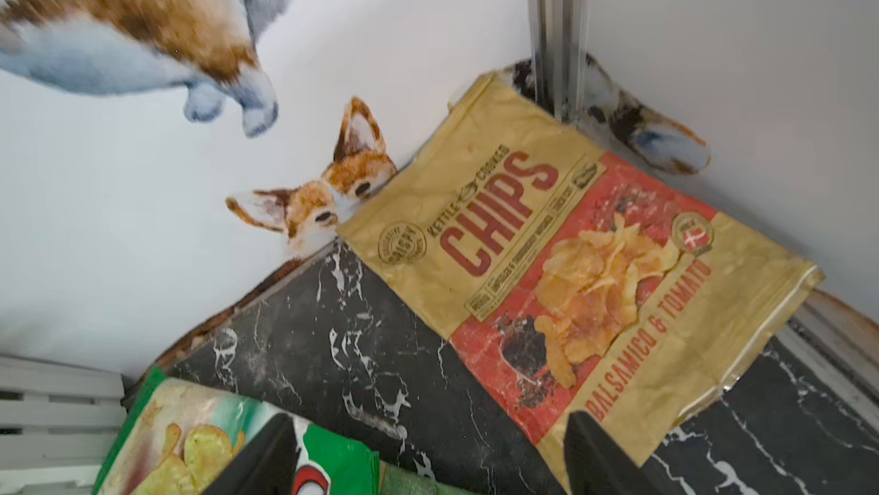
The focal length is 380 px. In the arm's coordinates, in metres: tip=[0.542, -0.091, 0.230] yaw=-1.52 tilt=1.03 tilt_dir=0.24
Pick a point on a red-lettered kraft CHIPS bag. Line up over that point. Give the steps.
Red-lettered kraft CHIPS bag: pixel (600, 294)
Going straight down, the gripper lands at: (522, 449)
Error right in the picture ≈ 0.069 m
Error up in the picture ≈ 0.091 m
Picture right, in the arm's axes = (cos(yaw), sin(yaw)) = (cos(-1.52), sin(-1.52)) = (0.051, -0.999)
Picture up, in the arm's axes = (-sin(yaw), cos(yaw)) = (0.999, 0.051)
Move = error right × picture right + error up × picture up = 0.069 × (0.051, -0.999) + 0.091 × (0.999, 0.051) = (0.094, -0.064) m
Target = tip + move = (0.542, -0.091) + (0.094, -0.064) = (0.636, -0.155) m
Length of the move = √(0.094² + (-0.064)²) = 0.114 m
Lined up before the move (within 0.02 m)? 0.114 ≥ 0.02, so no
